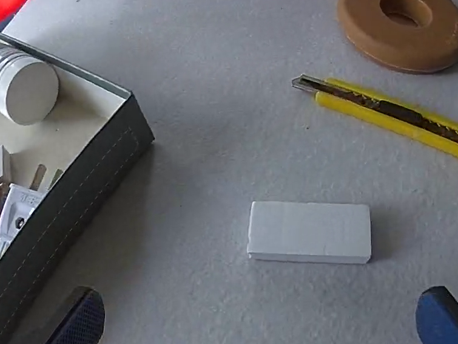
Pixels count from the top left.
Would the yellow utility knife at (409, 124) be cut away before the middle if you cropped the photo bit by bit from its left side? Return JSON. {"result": "no"}
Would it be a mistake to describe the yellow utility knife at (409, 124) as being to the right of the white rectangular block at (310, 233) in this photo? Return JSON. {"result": "no"}
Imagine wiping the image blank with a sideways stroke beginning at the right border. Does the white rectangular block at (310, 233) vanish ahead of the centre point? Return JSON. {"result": "yes"}
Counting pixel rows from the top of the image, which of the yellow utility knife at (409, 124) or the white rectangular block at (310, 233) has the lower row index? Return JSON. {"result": "the yellow utility knife"}
